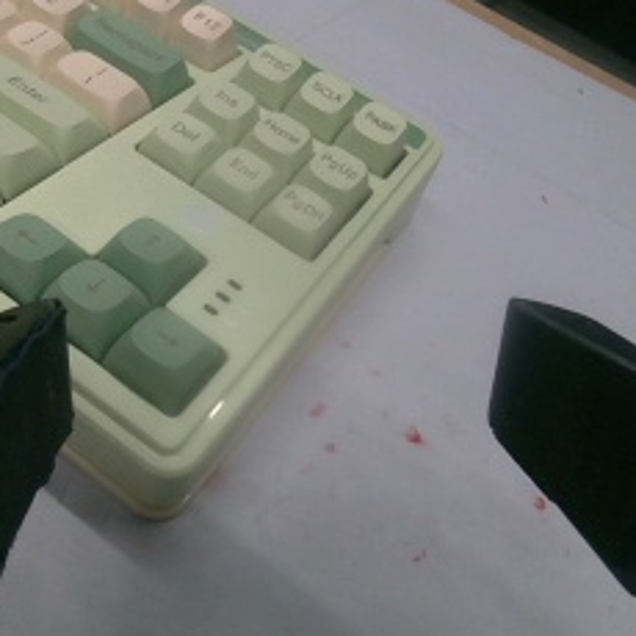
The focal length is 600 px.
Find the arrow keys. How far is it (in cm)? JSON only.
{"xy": [100, 302], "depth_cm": 12.2}
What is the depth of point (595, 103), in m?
0.34
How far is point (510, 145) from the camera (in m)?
0.28
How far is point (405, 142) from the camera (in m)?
0.18
